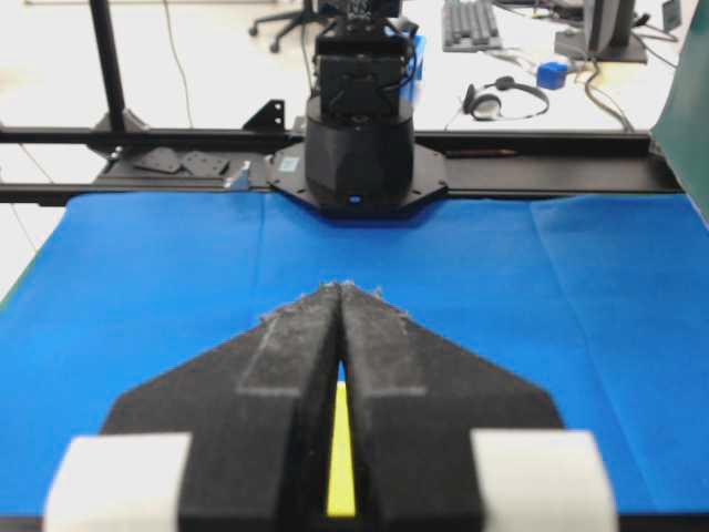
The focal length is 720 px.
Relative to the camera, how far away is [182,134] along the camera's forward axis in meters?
0.921

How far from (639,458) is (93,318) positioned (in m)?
0.444

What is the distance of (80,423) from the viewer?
1.664 feet

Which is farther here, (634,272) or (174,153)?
(174,153)

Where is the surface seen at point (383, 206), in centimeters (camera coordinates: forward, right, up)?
(75.1, 3.5, 7.3)

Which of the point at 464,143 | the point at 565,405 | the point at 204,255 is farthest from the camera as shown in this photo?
the point at 464,143

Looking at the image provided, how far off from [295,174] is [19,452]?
1.424ft

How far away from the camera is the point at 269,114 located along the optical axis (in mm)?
924

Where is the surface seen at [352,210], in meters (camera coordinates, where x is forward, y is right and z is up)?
(0.751, 0.003, 0.069)

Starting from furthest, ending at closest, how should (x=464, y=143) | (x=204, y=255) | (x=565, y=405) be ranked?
(x=464, y=143)
(x=204, y=255)
(x=565, y=405)

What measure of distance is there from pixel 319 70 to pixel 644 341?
1.219ft

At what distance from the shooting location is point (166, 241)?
72.7cm

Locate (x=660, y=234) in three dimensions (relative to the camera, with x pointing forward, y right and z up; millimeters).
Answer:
(751, 324, 44)

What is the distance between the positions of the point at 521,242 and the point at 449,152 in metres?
0.232

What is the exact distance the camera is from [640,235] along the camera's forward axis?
0.748 metres

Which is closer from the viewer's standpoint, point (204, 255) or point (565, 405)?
point (565, 405)

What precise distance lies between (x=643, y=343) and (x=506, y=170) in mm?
347

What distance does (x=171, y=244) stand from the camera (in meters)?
0.721

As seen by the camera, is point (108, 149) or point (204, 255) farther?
point (108, 149)

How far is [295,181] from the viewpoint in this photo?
2.627 feet

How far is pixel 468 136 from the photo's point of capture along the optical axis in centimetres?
92.6

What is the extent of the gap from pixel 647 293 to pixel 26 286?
1.862 feet

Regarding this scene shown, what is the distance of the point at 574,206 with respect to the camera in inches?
31.63
